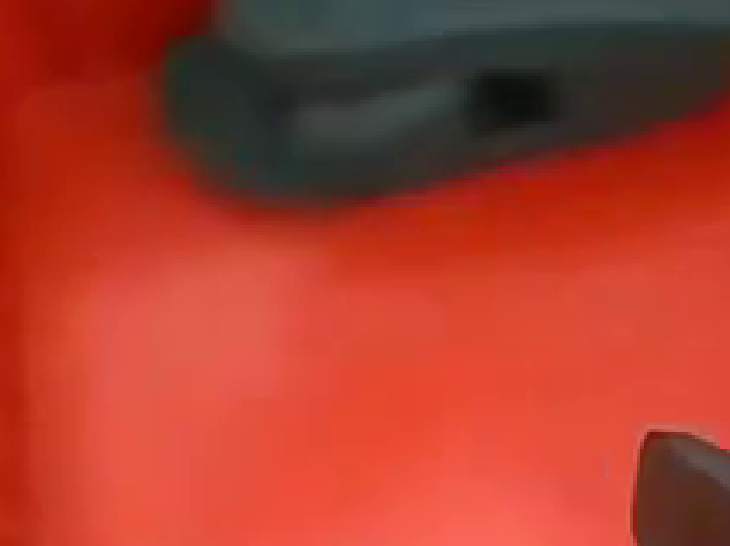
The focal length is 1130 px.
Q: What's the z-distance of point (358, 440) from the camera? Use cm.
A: 41.9 centimetres
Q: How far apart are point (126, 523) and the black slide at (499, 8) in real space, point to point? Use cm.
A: 22.8 centimetres
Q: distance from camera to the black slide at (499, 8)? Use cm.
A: 40.2 centimetres
